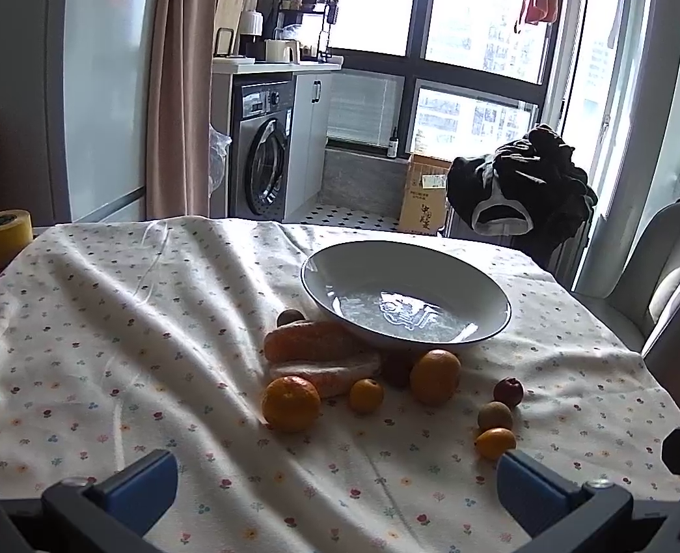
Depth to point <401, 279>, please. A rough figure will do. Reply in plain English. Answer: Around 0.5 m.
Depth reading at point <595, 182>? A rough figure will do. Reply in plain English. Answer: The depth is 1.5 m.
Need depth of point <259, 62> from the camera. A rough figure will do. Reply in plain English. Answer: 1.8 m from the camera.
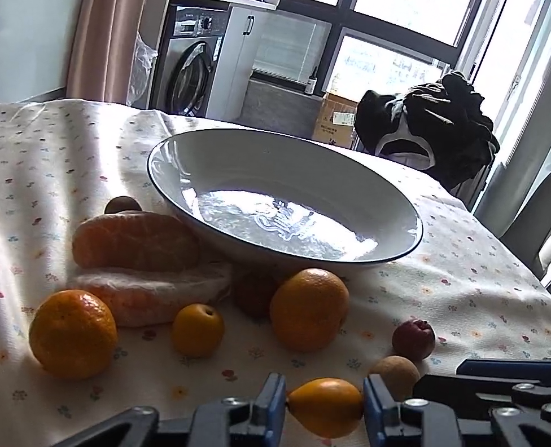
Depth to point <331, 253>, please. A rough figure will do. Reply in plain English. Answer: Around 0.3 m.
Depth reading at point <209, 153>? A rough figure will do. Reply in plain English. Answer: The depth is 0.3 m.
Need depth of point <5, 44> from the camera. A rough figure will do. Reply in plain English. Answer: 0.8 m from the camera.
